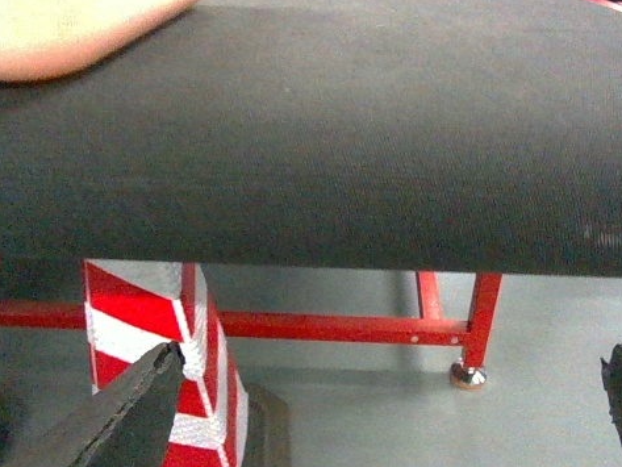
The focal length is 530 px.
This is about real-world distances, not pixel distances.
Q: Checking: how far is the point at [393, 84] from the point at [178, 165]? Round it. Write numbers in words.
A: eleven centimetres
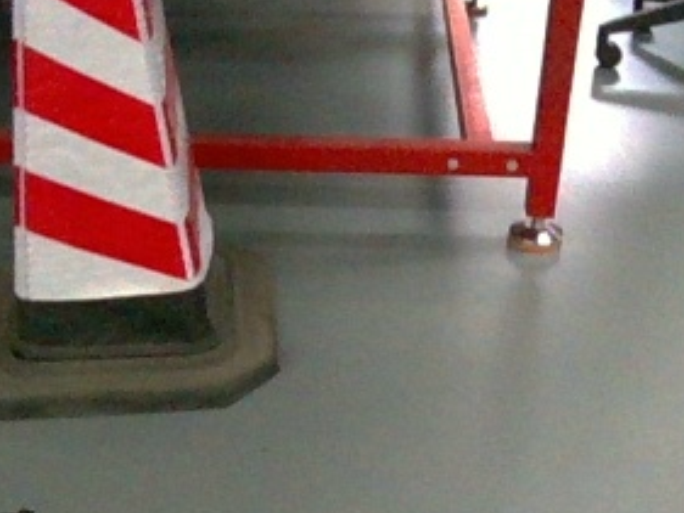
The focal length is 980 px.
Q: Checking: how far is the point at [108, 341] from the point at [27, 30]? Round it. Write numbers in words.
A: thirty-five centimetres
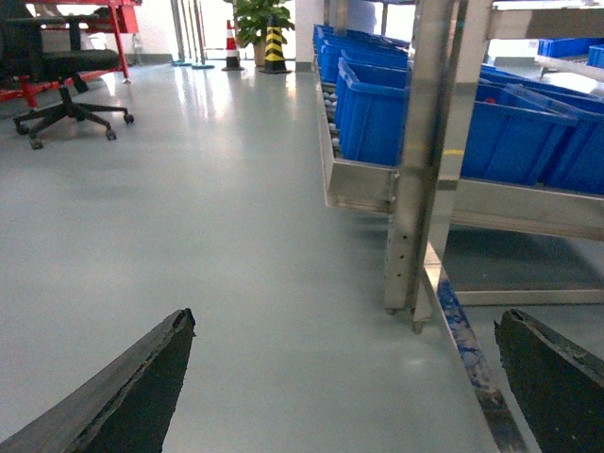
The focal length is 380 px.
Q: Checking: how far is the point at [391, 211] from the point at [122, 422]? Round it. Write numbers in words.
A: seventy-seven centimetres
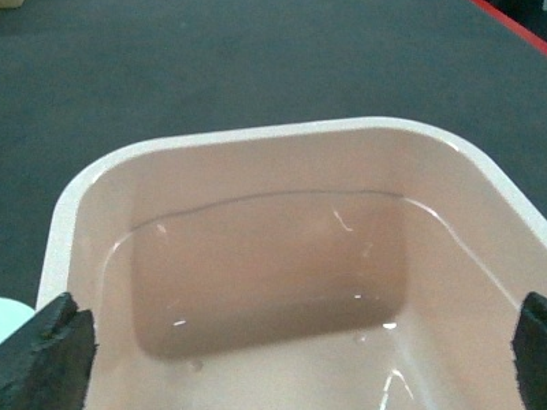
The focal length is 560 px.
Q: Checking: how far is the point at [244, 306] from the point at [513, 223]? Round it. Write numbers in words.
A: nineteen centimetres
